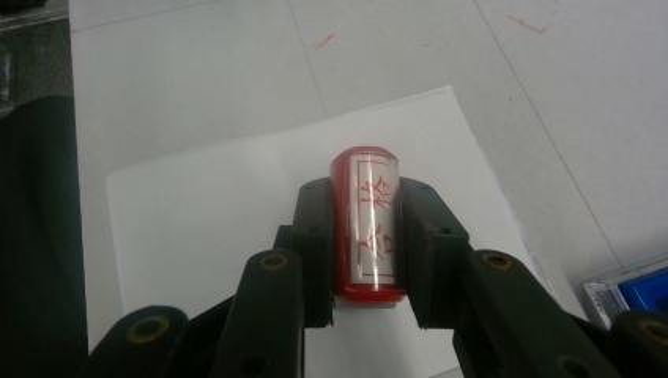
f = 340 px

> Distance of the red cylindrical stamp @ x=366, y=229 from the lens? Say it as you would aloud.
eighty-eight millimetres
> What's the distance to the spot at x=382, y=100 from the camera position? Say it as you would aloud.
one hundred fifty-five millimetres
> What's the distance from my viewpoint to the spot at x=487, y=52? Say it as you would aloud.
one hundred sixty-four millimetres
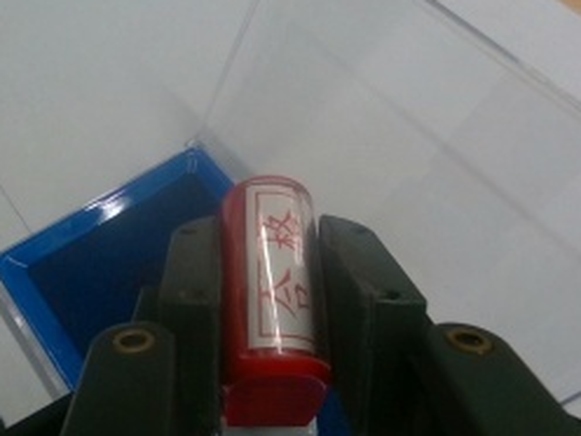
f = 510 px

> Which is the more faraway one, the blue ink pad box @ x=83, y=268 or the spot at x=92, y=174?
the spot at x=92, y=174
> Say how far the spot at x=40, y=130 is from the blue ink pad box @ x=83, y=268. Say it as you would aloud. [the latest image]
seventy-seven millimetres
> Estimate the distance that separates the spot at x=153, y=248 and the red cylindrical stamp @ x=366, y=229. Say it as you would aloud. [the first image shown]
eighty-nine millimetres
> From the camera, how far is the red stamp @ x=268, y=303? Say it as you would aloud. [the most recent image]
eighty-seven millimetres
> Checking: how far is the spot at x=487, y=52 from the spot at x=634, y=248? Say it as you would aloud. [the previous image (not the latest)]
one hundred four millimetres
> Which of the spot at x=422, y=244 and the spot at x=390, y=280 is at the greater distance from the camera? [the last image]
the spot at x=422, y=244
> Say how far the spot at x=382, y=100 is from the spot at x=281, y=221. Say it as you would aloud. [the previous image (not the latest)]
seventy-one millimetres
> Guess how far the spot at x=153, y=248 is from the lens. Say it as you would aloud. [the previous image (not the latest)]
one hundred thirty-one millimetres
